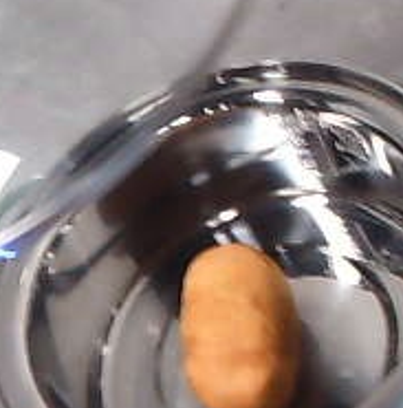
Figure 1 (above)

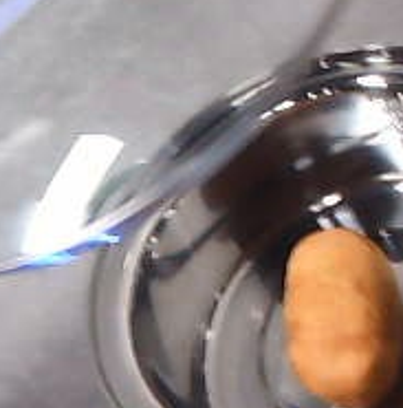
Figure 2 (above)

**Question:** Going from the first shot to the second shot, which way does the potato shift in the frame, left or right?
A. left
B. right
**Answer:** B

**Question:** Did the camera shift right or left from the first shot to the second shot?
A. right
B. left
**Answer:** B

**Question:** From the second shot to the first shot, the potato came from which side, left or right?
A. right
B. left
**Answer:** A

